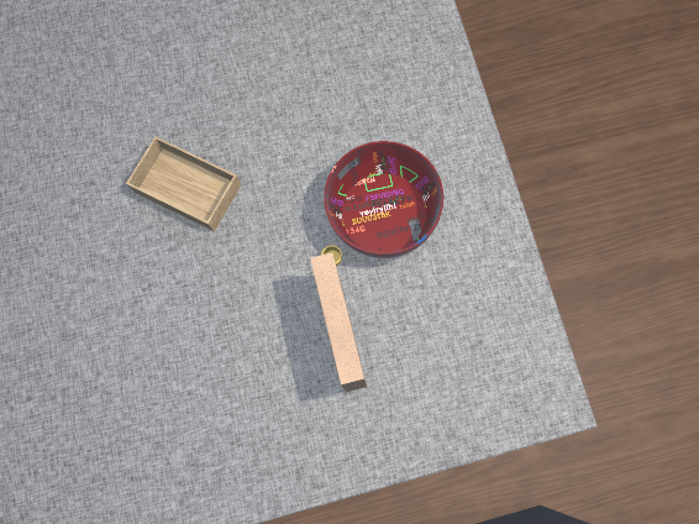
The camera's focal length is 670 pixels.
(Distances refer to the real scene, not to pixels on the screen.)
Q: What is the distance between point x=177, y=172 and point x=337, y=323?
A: 15 in.
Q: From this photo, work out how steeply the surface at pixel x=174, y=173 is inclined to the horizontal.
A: 0°.
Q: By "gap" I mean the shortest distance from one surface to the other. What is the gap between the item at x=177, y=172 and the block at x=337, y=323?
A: 7 in.
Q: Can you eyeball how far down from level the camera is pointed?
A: 74°.
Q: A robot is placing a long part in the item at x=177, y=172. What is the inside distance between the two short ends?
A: 5 in.
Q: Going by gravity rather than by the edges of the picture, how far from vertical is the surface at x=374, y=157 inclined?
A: 15°.
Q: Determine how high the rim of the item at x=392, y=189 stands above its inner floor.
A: 3 in.
